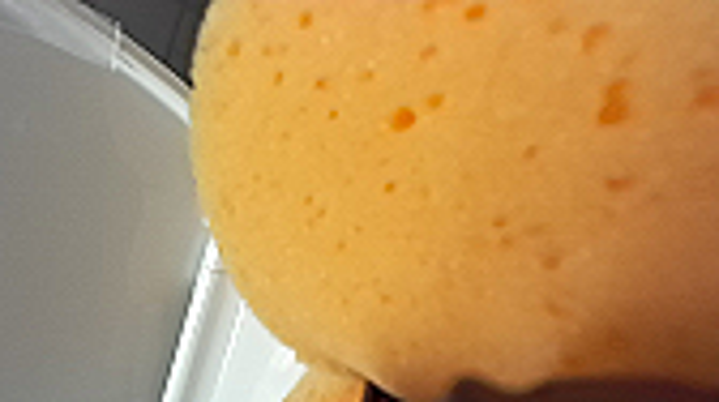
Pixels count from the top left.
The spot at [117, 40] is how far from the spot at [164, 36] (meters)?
0.338 m

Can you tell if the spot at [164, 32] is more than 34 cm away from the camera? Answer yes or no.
yes

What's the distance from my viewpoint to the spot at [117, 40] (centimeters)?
19.1 cm

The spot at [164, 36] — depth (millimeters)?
479 mm

